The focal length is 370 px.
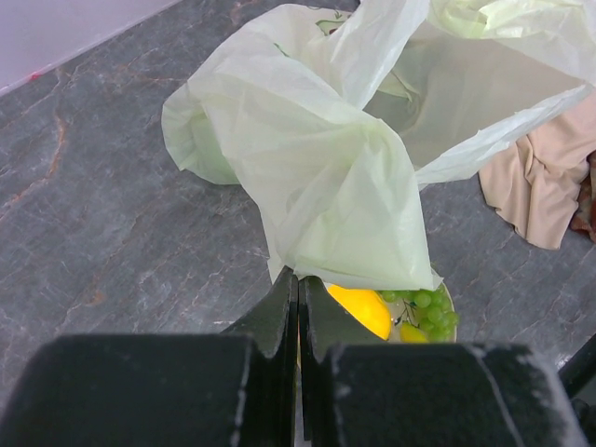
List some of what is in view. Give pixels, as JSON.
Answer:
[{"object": "yellow mango", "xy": [358, 308]}, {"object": "plastic bag", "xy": [316, 177]}]

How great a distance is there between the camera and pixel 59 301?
0.409 meters

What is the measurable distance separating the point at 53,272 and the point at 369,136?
42.5 cm

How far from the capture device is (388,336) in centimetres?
41.8

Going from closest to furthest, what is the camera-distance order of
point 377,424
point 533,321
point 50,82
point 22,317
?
point 377,424, point 22,317, point 50,82, point 533,321

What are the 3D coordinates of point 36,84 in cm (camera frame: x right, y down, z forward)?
(-32.5, -17.1, 44.0)

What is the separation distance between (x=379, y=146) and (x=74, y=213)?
41.6 cm

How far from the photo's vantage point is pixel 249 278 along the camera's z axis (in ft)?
1.455

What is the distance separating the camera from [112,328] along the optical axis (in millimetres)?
413

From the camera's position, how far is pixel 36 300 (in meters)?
0.406

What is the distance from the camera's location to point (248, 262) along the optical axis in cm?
44.6

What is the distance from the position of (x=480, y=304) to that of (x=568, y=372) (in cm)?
15.7

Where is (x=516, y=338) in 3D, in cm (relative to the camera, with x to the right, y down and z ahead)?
(28.5, 15.2, 48.3)

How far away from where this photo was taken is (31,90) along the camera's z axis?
0.438 m

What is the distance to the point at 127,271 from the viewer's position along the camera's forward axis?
1.392ft

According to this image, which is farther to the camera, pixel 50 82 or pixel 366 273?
pixel 50 82

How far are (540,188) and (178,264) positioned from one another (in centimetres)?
49.7

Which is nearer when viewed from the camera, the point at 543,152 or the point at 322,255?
the point at 322,255
